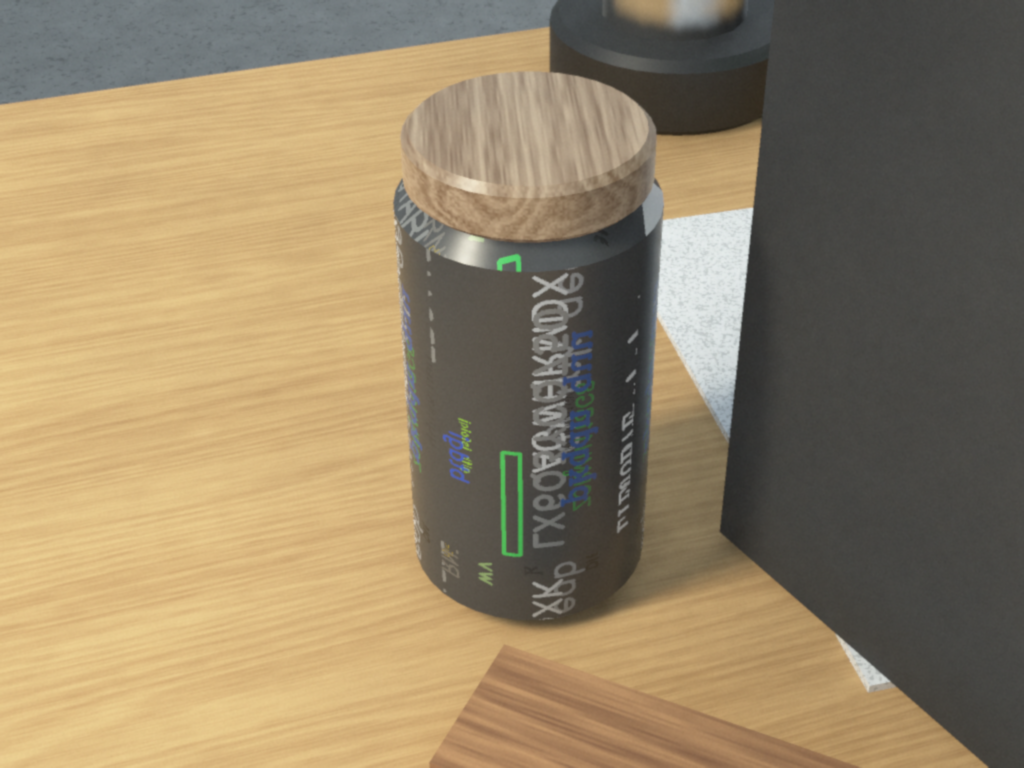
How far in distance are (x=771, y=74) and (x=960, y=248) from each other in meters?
0.065

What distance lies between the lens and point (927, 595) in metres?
0.379

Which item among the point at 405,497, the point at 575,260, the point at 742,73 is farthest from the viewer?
the point at 742,73

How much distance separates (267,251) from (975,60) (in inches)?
13.12

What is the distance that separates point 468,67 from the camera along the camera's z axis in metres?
0.705

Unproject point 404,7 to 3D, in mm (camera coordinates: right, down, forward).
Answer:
(-190, -665, 2676)

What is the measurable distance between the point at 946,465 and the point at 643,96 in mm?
319

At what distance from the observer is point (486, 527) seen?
15.78 inches

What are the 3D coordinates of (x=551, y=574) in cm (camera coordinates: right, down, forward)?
(1.1, 5.1, 40.9)

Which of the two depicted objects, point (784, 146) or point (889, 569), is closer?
point (784, 146)

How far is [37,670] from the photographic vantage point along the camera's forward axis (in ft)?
1.358

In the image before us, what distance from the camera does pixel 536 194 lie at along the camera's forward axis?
340mm

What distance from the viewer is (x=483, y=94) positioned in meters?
0.376

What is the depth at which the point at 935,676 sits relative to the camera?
388 mm

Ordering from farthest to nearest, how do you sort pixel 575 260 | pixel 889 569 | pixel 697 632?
pixel 697 632, pixel 889 569, pixel 575 260

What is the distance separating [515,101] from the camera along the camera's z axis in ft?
1.223

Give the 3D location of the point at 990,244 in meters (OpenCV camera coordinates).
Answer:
(0.101, -0.029, 0.319)

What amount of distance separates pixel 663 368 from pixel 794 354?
13.2cm

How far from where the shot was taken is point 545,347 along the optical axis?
1.189 ft

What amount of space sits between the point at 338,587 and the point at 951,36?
23.0 cm

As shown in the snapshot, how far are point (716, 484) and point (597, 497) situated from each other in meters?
0.085

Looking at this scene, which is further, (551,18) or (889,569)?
(551,18)
